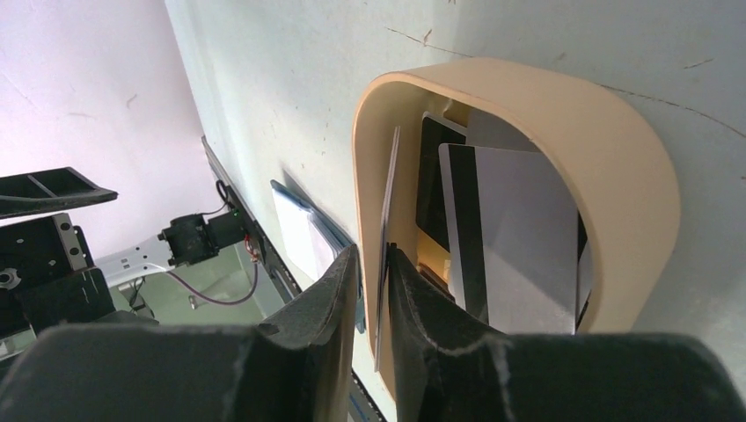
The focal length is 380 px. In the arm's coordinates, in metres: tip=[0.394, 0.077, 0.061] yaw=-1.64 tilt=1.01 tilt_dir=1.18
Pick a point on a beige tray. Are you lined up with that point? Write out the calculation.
Beige tray: at (596, 140)
Going straight down, the gripper lands at: (437, 225)
Error right in the picture ~ 0.057 m
Error up in the picture ~ 0.064 m
Picture right, in the arm's axes = (cos(yaw), sin(yaw)) = (cos(-1.64), sin(-1.64)) = (-0.069, -0.998)
Picture up, in the arm's axes = (-sin(yaw), cos(yaw)) = (0.998, -0.069)
Move = error right * picture right + error up * picture up = 0.057 * (-0.069, -0.998) + 0.064 * (0.998, -0.069) = (0.060, -0.061) m
Goal = tip + move = (0.394, 0.077) + (0.060, -0.061) = (0.454, 0.016) m
Length of the move = sqrt(0.060**2 + (-0.061)**2) = 0.086 m
Lined up (within 0.02 m)? 0.086 >= 0.02, so no
